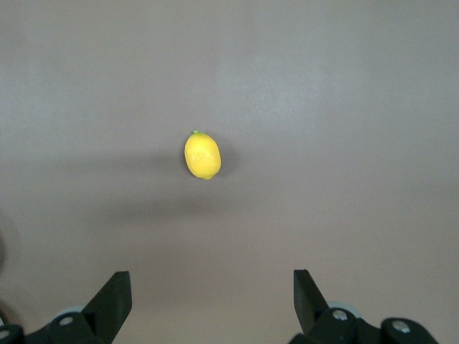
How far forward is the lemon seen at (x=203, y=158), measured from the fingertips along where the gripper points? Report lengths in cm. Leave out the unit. 33.7
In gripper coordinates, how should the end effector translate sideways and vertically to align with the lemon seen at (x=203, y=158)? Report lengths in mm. 36 left; 48 up
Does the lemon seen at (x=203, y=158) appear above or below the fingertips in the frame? above
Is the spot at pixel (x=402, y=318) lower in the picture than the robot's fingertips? yes
